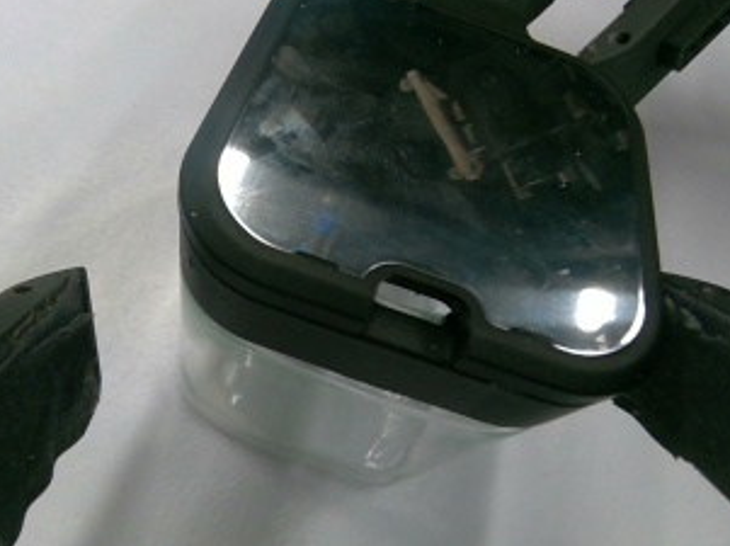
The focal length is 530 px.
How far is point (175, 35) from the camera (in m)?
0.220
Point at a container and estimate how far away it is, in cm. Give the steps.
Location: (420, 251)
Opposite edges: (183, 236), (653, 228)
Apparent size = √((653 − 183)² + (236 − 228)²) = 470 px
Actual size ≈ 7.4 cm
Depth = focal length × actual size / apparent size = 530 × 7.4 / 470 = 8.3 cm
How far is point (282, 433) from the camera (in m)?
0.142
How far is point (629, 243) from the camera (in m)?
0.081
